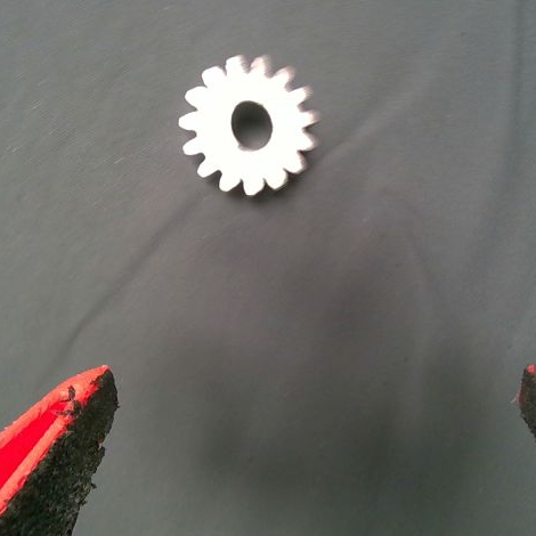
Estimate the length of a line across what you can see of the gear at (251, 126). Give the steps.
True size: about 4.2 cm
Endpoints: (180, 126), (308, 126)
Size in pixels = 308 - 180 = 128 px
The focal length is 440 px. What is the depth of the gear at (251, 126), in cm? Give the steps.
Distance from the camera = focal length * true size / size in pixels = 440 * 4.2 / 128 = 14.4 cm
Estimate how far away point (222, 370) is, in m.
0.168
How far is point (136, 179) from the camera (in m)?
0.154
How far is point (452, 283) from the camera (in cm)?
17.3
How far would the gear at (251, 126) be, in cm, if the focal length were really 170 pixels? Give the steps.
Distance from the camera = focal length * true size / size in pixels = 170 * 4.2 / 128 = 5.6 cm
